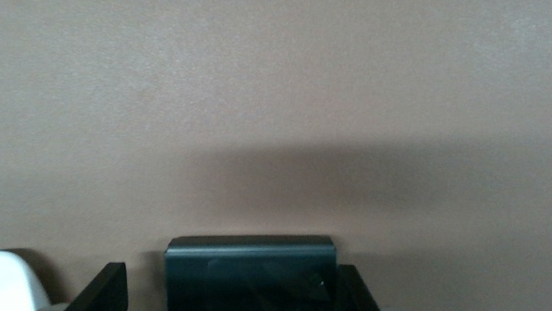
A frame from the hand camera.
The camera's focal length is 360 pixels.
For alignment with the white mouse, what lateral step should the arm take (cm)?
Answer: left 9.8 cm
